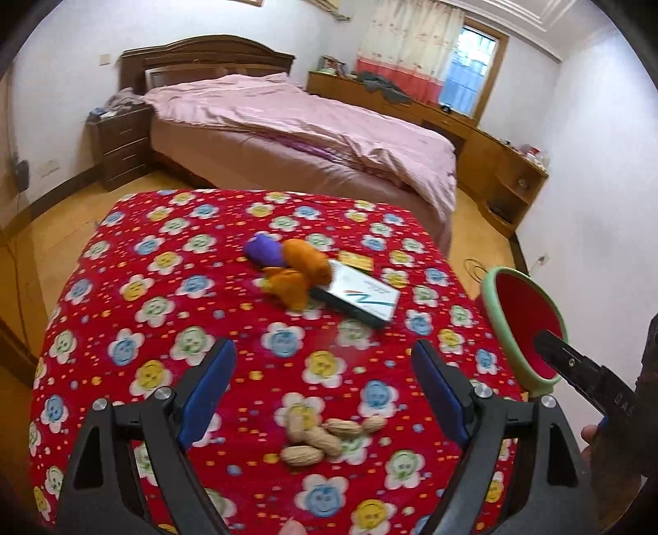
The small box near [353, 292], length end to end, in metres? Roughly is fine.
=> I'd say 0.07 m.
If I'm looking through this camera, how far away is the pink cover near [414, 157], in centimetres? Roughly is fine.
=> Roughly 84 cm from the viewpoint.
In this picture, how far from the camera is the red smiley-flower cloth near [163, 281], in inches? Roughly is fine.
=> About 9 in from the camera.
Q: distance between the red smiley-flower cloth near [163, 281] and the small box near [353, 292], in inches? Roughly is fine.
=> It's about 8 in.
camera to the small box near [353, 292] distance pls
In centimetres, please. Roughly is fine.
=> The depth is 27 cm.
